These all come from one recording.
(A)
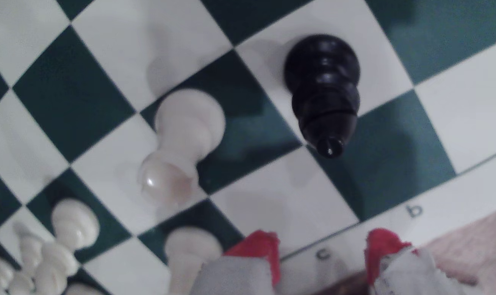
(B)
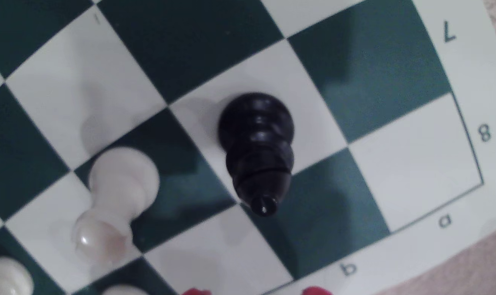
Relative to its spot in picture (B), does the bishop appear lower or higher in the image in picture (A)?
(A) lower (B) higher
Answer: B
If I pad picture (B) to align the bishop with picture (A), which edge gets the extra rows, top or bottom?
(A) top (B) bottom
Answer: B
